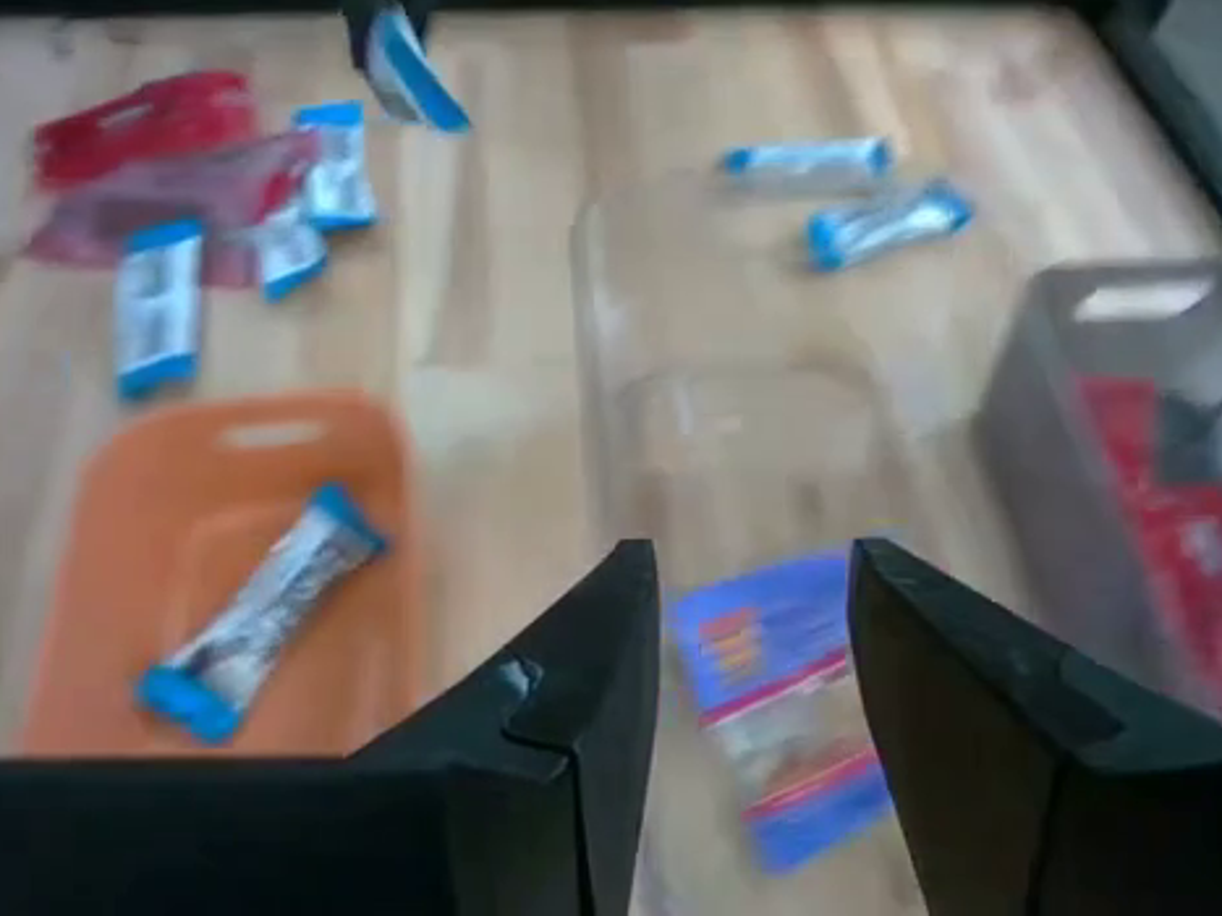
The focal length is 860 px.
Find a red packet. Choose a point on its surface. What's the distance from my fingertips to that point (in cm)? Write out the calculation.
Where the fingertips would meet: at (776, 586), depth ≈ 10.9 cm
Red packet: at (189, 113), depth ≈ 43.6 cm
Ahead = object depth - fingertip depth = 43.6 - 10.9 = 32.7 cm
Right of the fingertips ≈ -27.1 cm
Down from the fingertips ≈ -18.7 cm
Straight-line distance = √(ahead² + right² + down²) = √(32.7² + (-27.1)² + (-18.7)²) = 46.4 cm
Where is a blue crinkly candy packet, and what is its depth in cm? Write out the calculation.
Location: (760, 629)
Edge pixels: (753, 573), (837, 840)
Apparent size = √((837 - 753)² + (840 - 573)²) = 280 px
True size ≈ 9.4 cm
Depth = focal length × true size / apparent size = 860 × 9.4 / 280 = 28.9 cm
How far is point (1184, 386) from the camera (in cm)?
40.0
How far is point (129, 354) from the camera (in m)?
0.358
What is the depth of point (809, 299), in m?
0.423
